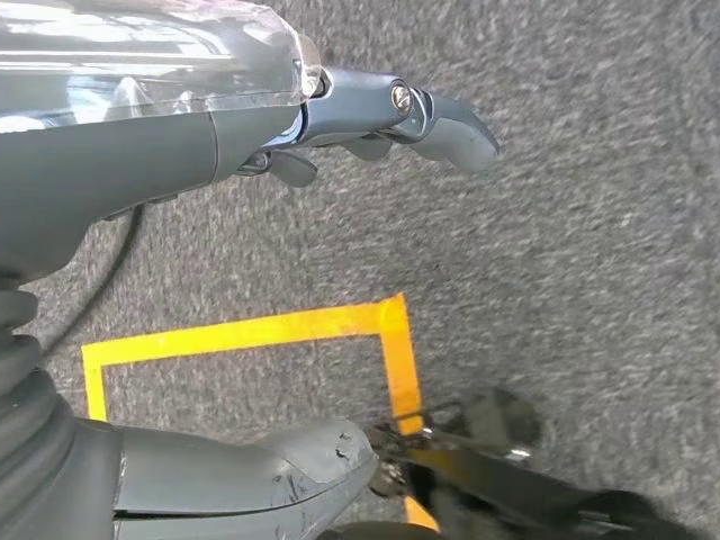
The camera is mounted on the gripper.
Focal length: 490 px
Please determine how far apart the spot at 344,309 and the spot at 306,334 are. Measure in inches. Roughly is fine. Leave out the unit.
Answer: 3
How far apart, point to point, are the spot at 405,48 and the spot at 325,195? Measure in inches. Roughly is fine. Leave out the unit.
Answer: 9
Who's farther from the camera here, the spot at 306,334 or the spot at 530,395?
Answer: spot at 306,334
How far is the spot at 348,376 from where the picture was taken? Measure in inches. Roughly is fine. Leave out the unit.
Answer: 29
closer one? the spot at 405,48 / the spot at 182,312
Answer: spot at 405,48
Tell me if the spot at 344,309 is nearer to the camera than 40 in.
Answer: yep
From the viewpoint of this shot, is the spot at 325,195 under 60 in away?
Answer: yep
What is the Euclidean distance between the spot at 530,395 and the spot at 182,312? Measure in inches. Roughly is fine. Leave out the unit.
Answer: 22
